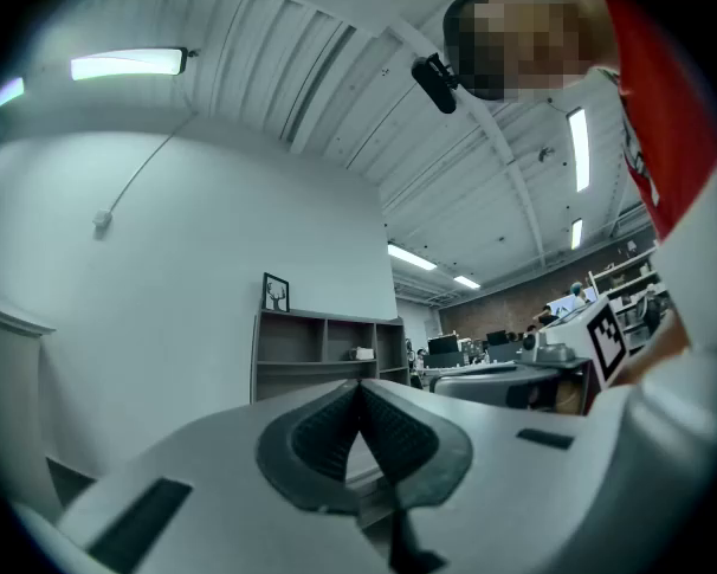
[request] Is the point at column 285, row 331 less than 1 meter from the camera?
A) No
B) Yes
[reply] B
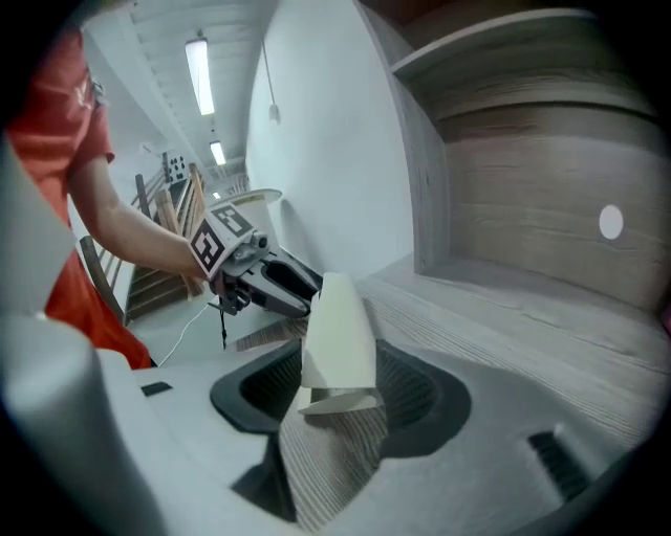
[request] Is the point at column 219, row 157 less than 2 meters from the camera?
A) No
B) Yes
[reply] A
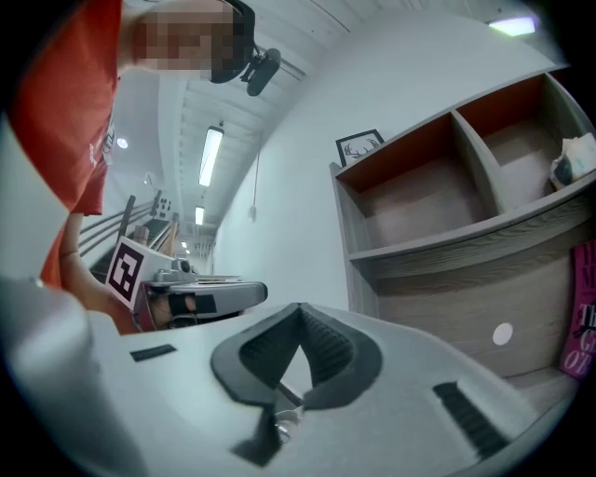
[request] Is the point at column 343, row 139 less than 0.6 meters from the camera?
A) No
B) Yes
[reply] B
